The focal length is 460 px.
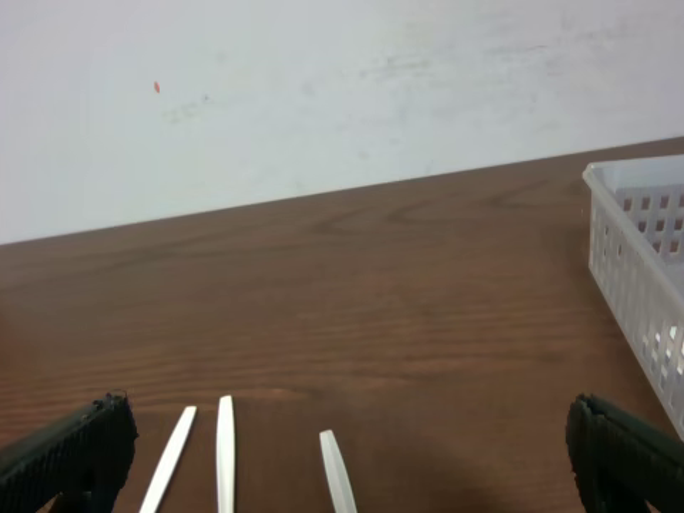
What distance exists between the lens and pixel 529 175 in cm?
57.1

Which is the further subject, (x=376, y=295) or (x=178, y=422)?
(x=376, y=295)

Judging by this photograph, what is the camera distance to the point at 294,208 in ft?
1.954

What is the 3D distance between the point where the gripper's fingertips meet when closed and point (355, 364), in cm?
25.4

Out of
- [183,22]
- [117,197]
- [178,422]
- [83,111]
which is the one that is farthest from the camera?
[117,197]

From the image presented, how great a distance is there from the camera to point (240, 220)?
0.592m

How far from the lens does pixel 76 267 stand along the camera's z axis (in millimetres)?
554

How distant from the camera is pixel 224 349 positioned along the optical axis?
38.2 cm

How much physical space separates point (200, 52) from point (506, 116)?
36.9cm

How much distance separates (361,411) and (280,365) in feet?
0.261

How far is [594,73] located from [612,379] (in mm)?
407

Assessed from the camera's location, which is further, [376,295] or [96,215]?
[96,215]

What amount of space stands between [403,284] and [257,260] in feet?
0.554

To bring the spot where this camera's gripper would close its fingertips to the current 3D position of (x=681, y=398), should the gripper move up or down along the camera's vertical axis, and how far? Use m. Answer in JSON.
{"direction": "down", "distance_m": 0.042}

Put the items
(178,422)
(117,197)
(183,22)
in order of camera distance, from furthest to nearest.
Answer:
(117,197), (183,22), (178,422)

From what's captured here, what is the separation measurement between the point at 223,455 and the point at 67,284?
338mm

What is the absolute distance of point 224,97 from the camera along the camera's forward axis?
0.545 m

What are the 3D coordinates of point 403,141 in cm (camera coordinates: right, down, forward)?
(7.8, -14.4, 58.0)

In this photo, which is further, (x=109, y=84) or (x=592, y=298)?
(x=109, y=84)

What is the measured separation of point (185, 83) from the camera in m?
0.535

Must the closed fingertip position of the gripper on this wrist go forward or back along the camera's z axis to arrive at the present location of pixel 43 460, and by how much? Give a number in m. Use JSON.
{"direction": "back", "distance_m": 0.025}

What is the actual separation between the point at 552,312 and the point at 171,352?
12.23 inches

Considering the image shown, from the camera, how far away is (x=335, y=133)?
0.572m

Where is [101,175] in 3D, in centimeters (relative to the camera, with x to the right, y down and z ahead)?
(-30.7, -10.3, 59.3)

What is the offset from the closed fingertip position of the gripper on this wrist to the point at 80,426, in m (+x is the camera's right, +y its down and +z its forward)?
(-0.045, -0.005, -0.016)

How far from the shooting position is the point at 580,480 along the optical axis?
9.0 cm

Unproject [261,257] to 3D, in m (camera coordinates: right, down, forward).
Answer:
(-0.087, 0.001, 0.504)
